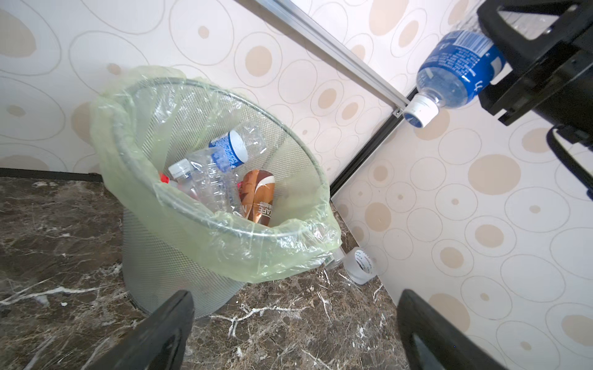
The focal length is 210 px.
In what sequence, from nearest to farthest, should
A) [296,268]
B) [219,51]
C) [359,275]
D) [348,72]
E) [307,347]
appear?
[296,268], [219,51], [307,347], [348,72], [359,275]

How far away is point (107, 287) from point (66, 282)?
0.049 metres

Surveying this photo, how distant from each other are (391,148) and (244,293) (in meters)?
0.675

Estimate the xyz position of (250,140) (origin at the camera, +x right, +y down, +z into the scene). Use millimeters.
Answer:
(-82, -77, 386)

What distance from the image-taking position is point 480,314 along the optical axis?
1.874 ft

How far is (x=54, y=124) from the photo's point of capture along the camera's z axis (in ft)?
1.175

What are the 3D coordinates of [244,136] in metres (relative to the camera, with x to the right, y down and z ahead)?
(-0.091, -0.084, 0.381)

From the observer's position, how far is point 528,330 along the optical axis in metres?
0.506

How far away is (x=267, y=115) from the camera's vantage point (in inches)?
14.59

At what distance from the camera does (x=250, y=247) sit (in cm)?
17.5

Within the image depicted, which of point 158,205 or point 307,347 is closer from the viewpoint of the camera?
point 158,205

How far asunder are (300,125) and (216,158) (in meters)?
0.339

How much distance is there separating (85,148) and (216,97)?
0.994 ft

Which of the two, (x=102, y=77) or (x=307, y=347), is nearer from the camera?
(x=102, y=77)

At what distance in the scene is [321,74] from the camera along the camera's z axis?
51.8 centimetres

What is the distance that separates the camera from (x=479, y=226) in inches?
22.97

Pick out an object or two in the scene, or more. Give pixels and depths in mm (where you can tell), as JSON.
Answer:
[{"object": "clear blue-labelled bottle", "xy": [456, 73]}, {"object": "bin", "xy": [153, 256], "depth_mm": 226}]

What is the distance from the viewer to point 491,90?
0.785ft
